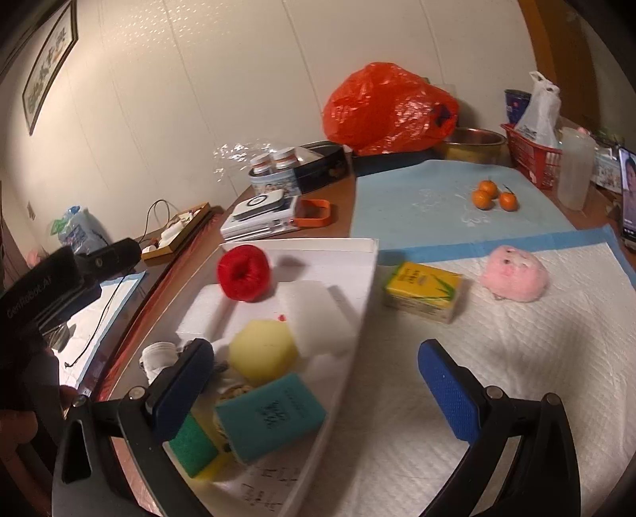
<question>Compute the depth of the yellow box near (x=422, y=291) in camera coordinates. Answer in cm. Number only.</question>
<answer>21.1</answer>
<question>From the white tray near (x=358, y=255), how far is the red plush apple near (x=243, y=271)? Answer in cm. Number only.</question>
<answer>14.0</answer>
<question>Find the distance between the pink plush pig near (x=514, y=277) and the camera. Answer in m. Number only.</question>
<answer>0.177</answer>
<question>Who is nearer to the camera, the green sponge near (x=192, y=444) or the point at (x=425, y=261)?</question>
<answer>green sponge near (x=192, y=444)</answer>
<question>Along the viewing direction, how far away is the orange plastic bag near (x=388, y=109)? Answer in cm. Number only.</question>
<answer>41.9</answer>
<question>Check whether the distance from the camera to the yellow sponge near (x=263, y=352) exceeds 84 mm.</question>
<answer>yep</answer>
